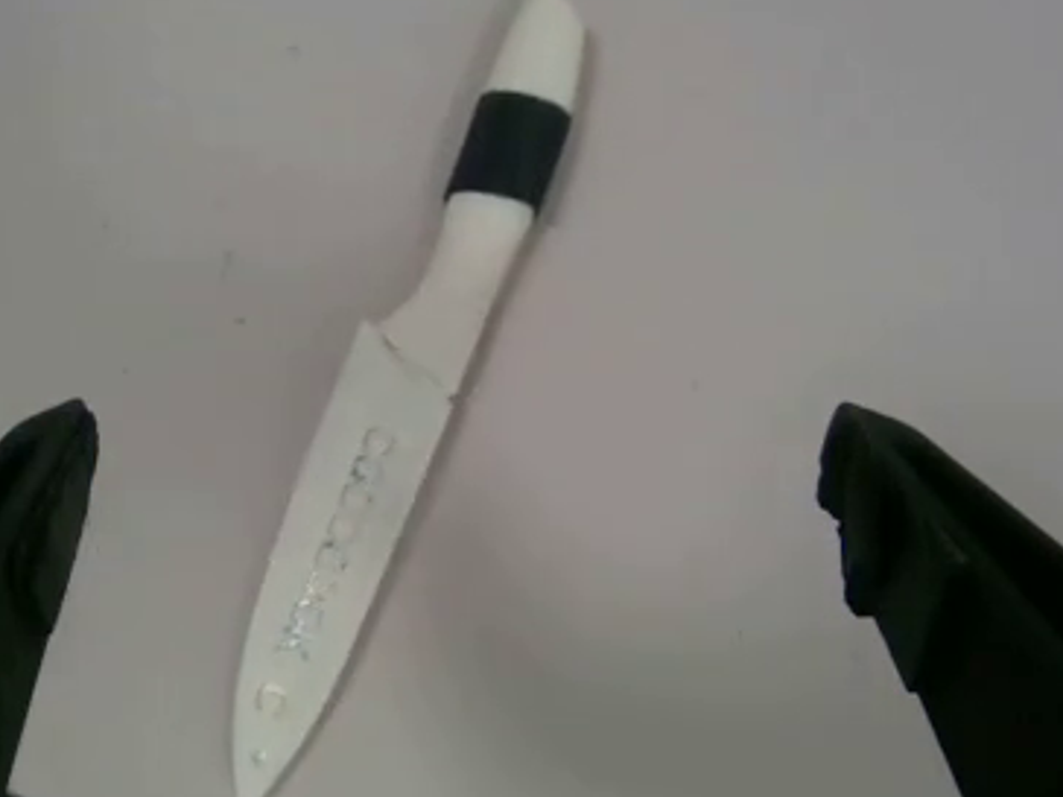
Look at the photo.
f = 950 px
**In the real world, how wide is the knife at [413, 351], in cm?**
Probably around 2.7 cm.

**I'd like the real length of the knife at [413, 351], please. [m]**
Looks like 0.198 m.

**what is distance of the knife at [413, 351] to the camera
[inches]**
Estimated at 8.6 in.

